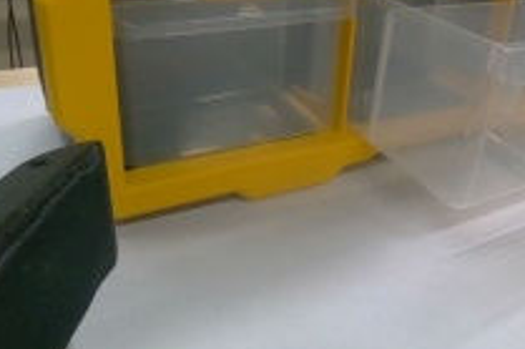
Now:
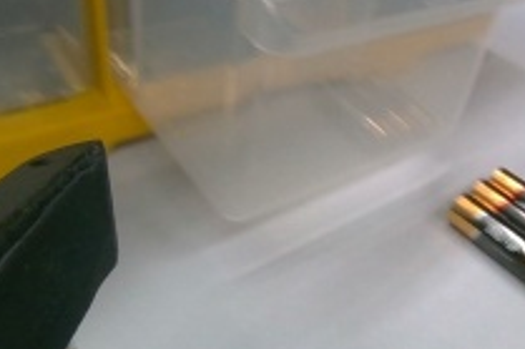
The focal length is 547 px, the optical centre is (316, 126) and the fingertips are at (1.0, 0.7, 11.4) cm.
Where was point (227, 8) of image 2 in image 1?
[474, 59]
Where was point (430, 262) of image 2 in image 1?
out of view
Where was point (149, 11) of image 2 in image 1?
[390, 72]
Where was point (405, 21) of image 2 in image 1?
out of view
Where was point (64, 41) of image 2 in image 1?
[301, 96]
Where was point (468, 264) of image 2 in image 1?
out of view
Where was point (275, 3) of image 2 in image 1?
[514, 53]
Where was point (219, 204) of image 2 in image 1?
[447, 198]
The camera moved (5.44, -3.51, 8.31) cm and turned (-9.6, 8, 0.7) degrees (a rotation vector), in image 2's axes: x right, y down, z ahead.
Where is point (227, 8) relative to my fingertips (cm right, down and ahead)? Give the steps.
Match in image 1: (474, 59)
Lens distortion: small
With the camera's turn undone = (474, 59) rotated by (9.6, -8, -0.7) degrees = (396, -35)
Shift in x = 396 - 227 = 169 px
Pixels from centre = 396 - 316 = 80 px
Depth = (focal length * move right - pixels from centre * move ahead) / shift = (547 * 5.44 - 80 * 8.31) / 169 = (2975.68 - 664.8) / 169 = 2310.88 / 169 = 13.7 cm
Right of the camera = (x - centre x) * depth / focal length = (227 - 316) * 13.7 / 547 = -2.2 cm
Down from the camera = (y - centre y) * depth / focal length = (8 - 126) * 13.7 / 547 = -3.0 cm
From the fingertips = (right, down, depth) - fingertips = (-2.2, -3.0, 13.7) - (1.0, 0.7, 11.4) = (-3.2, -3.7, 2.3) cm
Between the fingers? no
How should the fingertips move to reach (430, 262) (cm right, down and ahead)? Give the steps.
Match in image 1: out of view, so can't triangulate
Depth ≈ 20.3 cm
Right of the camera = (x - centre x) * depth / focal length = (430 - 316) * 20.3 / 547 = 4.2 cm
Down from the camera = (y - centre y) * depth / focal length = (262 - 126) * 20.3 / 547 = 5.0 cm
From the fingertips = (right, down, depth) - fingertips = (4.2, 5.0, 20.3) - (1.0, 0.7, 11.4) = (3.2, 4.3, 8.9) cm
Between the fingers? no
